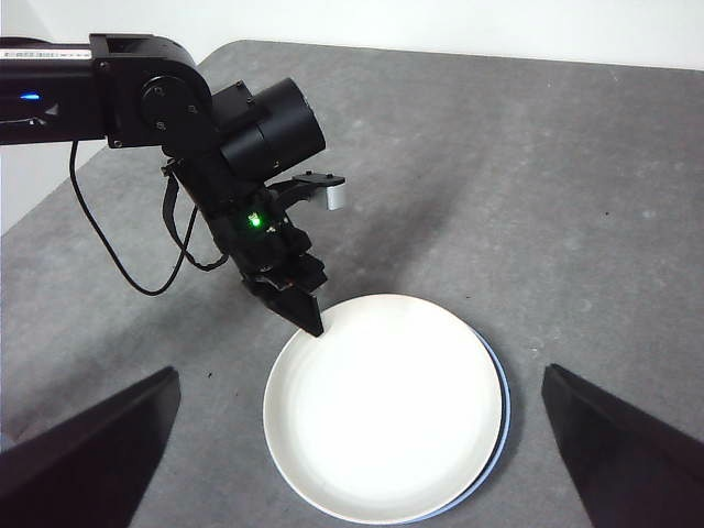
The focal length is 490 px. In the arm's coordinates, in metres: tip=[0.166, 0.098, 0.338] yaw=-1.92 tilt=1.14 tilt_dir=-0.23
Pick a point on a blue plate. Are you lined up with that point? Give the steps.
Blue plate: at (505, 407)
Spot straight below the gripper: below the image
Gap right in the image ≈ 0.047 m
Gap up in the image ≈ 0.142 m
Image right, in the arm's axes = (cos(yaw), sin(yaw)) = (cos(-1.92), sin(-1.92)) = (-0.342, -0.940)
Image up, in the arm's axes = (-sin(yaw), cos(yaw)) = (0.940, -0.342)
Move = gap right × image right + gap up × image up = 0.047 × (-0.342, -0.940) + 0.142 × (0.940, -0.342) = (0.117, -0.093) m
Target = tip + move = (0.166, 0.098) + (0.117, -0.093) = (0.283, 0.005) m
Distance to move = √(0.117² + (-0.093)²) = 0.149 m
Lined up (within 0.02 m)? 0.149 ≥ 0.02, so no
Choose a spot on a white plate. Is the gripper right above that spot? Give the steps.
White plate: at (385, 407)
Spot straight below the gripper: below the image
Gap right in the image ≈ -0.057 m
Gap up in the image ≈ 0.151 m
Image right, in the arm's axes = (cos(yaw), sin(yaw)) = (cos(-1.92), sin(-1.92)) = (-0.342, -0.940)
Image up, in the arm's axes = (-sin(yaw), cos(yaw)) = (0.940, -0.342)
Move = gap right × image right + gap up × image up = -0.057 × (-0.342, -0.940) + 0.151 × (0.940, -0.342) = (0.161, 0.002) m
Target = tip + move = (0.166, 0.098) + (0.161, 0.002) = (0.327, 0.100) m
Distance to move = √(0.161² + 0.002²) = 0.161 m
Lined up (within 0.02 m)? 0.161 ≥ 0.02, so no
